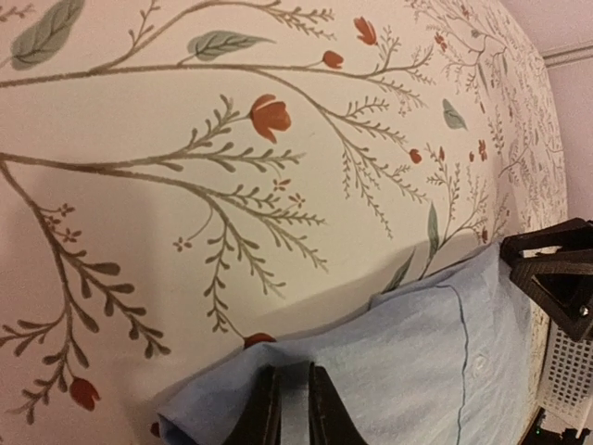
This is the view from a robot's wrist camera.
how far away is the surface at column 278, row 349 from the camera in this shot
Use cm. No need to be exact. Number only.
9
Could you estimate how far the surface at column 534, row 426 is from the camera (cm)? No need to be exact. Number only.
40
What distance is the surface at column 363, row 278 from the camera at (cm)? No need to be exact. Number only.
12
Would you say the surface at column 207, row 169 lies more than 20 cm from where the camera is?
No
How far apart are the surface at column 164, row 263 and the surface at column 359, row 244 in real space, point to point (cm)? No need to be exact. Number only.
7
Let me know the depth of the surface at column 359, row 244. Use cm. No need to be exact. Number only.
12
